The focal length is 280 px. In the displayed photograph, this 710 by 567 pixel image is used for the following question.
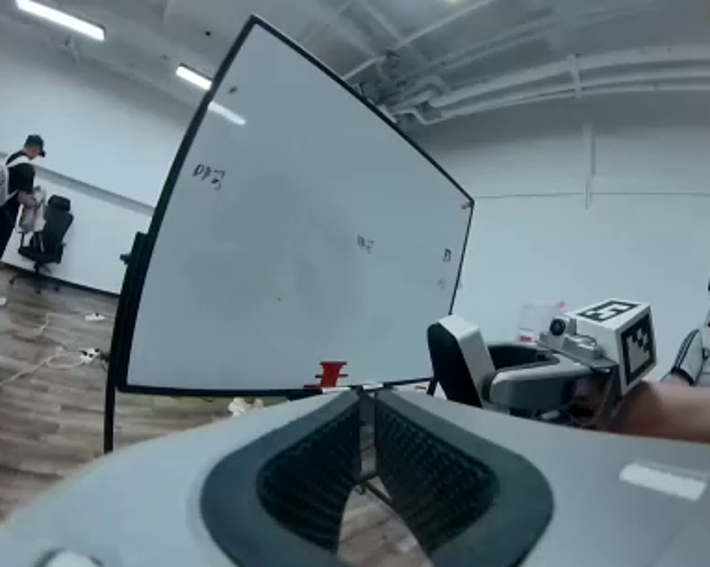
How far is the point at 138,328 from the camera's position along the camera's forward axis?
0.526 metres

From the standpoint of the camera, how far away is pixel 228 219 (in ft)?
2.038

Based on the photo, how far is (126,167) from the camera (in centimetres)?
327.4

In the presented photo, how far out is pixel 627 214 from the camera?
137.9 cm

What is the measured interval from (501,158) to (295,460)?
276.4 centimetres

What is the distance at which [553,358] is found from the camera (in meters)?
0.224

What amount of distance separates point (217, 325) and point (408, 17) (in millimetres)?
2875

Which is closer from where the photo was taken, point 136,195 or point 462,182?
point 462,182

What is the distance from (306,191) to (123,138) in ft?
14.692

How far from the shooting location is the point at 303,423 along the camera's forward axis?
0.290 feet

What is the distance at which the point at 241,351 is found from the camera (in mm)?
696

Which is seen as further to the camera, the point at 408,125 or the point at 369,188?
the point at 408,125

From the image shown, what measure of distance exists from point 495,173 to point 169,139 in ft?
14.804

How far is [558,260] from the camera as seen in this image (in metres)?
1.712

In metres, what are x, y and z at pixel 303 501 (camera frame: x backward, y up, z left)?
(-0.077, -0.069, 0.017)

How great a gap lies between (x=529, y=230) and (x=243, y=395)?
7.093ft

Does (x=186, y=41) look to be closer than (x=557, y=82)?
No

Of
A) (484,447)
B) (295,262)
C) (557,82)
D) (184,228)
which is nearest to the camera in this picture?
(484,447)

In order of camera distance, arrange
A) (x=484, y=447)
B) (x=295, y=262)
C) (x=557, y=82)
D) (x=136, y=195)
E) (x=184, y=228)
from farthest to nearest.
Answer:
1. (x=136, y=195)
2. (x=557, y=82)
3. (x=295, y=262)
4. (x=184, y=228)
5. (x=484, y=447)

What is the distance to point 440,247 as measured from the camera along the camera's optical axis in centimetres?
120.9

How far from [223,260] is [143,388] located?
0.351 m

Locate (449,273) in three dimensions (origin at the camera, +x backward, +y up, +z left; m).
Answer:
(-1.292, 0.045, -0.452)

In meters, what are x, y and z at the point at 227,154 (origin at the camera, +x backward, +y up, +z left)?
(-0.585, 0.297, 0.303)
